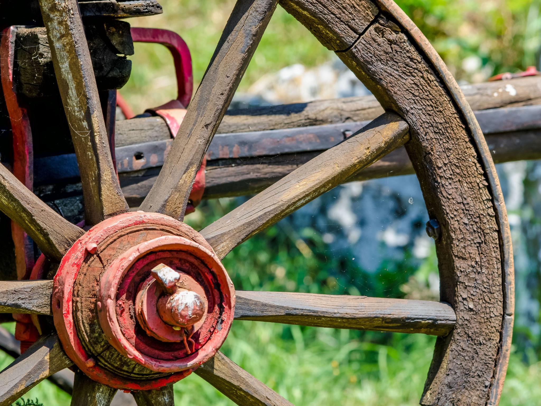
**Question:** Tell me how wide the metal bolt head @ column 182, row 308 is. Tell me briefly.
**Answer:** The metal bolt head @ column 182, row 308: about 60mm.

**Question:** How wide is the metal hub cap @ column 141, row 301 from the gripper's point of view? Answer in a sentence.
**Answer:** I'd estimate 240mm.

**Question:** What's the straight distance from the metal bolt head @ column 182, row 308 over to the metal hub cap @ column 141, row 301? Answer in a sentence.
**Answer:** I'd say 64mm.

